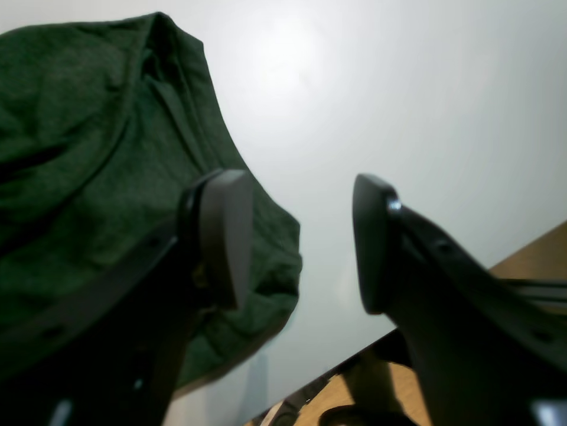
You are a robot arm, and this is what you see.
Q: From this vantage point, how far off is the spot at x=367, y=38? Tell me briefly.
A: Around 0.291 metres.
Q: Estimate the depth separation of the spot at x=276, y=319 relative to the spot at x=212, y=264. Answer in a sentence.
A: My estimate is 0.125 metres.
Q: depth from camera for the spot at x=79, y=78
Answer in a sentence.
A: The depth is 0.203 metres.
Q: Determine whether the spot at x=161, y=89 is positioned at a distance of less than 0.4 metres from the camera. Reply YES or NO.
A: YES.
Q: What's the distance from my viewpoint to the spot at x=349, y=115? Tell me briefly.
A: Looks like 0.269 metres.
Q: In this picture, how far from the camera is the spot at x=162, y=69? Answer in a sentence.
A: The spot at x=162, y=69 sits about 0.225 metres away.
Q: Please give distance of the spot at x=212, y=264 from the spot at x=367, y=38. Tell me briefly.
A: Looks like 0.285 metres.
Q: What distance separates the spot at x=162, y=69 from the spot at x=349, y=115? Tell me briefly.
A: Best guess: 0.145 metres.
